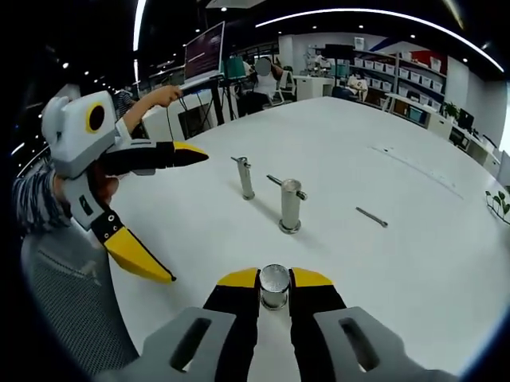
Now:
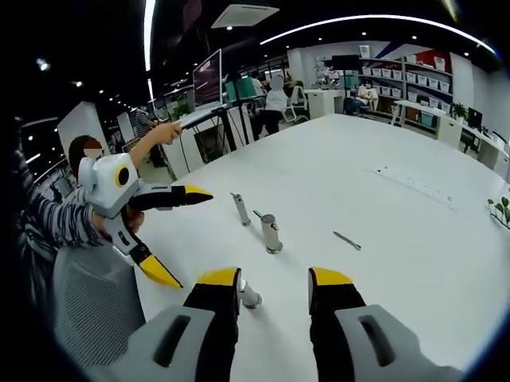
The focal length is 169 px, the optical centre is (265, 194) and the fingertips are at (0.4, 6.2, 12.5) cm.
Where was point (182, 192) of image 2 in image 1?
[169, 148]
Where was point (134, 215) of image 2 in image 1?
[105, 181]
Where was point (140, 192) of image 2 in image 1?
[116, 148]
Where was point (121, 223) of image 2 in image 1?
[86, 186]
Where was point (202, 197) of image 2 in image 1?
[194, 158]
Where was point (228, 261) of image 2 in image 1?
[229, 243]
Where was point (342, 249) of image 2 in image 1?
[367, 227]
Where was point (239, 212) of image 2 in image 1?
[242, 181]
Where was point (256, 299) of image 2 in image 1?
[281, 300]
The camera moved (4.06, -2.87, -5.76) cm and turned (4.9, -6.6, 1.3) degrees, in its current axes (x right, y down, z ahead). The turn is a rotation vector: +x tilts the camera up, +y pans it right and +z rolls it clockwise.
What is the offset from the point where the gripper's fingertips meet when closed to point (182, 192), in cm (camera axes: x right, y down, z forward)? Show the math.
In image 1: (169, 148)
Lens distortion: too large to triangulate
Depth: about 23.8 cm
Right of the camera: about -12.8 cm
Down from the camera: about -0.4 cm
Offset = (right, down, depth) - fingertips = (-12.8, -0.4, 23.8) - (0.4, 6.2, 12.5) = (-13.2, -6.6, 11.3) cm
Between the fingers? no
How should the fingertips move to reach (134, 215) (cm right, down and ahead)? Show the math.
In image 1: (105, 181)
Lens distortion: too large to triangulate
Depth: about 20.1 cm
Right of the camera: about -20.2 cm
Down from the camera: about 3.2 cm
Offset = (right, down, depth) - fingertips = (-20.2, 3.2, 20.1) - (0.4, 6.2, 12.5) = (-20.6, -3.0, 7.6) cm
Between the fingers? no
